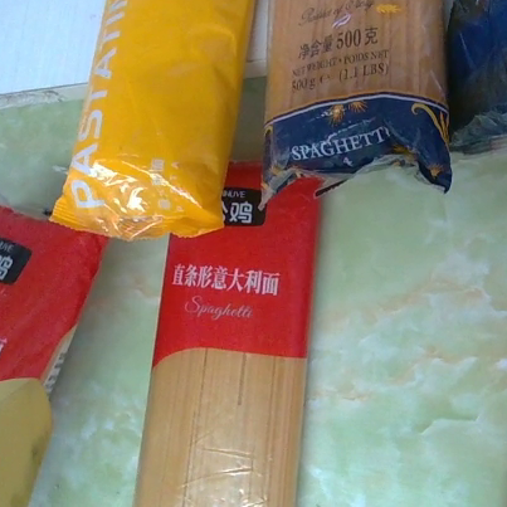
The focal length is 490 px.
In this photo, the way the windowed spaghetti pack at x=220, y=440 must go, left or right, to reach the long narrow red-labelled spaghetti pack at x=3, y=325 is left.
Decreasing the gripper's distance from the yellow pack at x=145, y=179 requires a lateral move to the left.
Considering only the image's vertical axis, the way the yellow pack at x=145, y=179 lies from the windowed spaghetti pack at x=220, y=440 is up.
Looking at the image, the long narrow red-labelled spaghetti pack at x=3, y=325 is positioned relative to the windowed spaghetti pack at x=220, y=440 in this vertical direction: up.
